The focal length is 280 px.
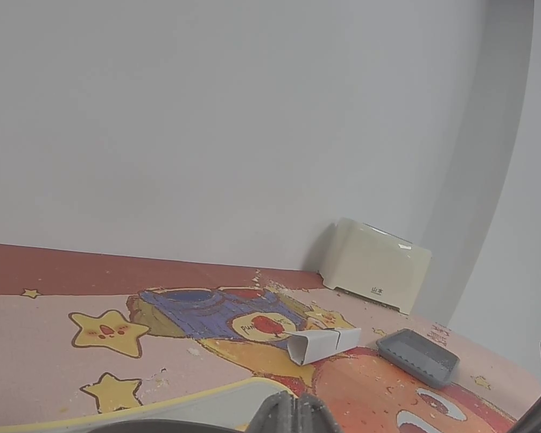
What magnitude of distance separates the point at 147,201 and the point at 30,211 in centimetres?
14.3

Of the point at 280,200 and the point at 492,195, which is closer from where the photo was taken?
the point at 280,200

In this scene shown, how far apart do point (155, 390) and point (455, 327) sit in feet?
4.58

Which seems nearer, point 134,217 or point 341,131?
point 134,217

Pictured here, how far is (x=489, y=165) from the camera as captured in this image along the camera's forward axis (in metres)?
1.14

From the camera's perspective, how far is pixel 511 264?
38.65 inches

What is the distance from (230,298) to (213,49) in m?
0.33

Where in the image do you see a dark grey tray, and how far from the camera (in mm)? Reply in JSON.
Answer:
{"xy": [419, 356], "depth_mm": 316}

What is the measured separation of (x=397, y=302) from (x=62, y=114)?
0.68 meters

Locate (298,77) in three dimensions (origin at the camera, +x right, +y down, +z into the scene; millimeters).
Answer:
(47, -246, 474)

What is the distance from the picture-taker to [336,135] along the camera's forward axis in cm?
59.1

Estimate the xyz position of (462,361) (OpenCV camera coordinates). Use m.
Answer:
(0.332, 0.241, 0.379)

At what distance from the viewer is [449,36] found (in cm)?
90.5

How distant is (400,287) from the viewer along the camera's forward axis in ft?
1.90

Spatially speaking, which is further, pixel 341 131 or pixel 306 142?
pixel 341 131

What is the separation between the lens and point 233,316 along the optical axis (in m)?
0.30

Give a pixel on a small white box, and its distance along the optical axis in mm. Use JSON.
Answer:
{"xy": [324, 340], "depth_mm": 251}

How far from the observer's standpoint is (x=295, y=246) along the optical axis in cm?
60.5

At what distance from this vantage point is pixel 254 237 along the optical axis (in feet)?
1.68
